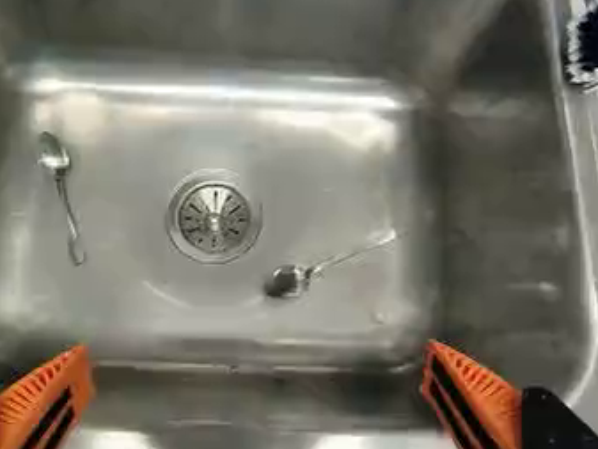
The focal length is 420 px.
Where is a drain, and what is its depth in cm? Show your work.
Pixel: (212, 220)
Edge pixels: (169, 219), (258, 219)
Apparent size = 258 - 169 = 89 px
Real size ≈ 10.2 cm
Depth = focal length · real size / apparent size = 420 · 10.2 / 89 = 48.1 cm
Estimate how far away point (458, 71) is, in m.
0.43
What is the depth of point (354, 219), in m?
0.49
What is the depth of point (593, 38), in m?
0.29
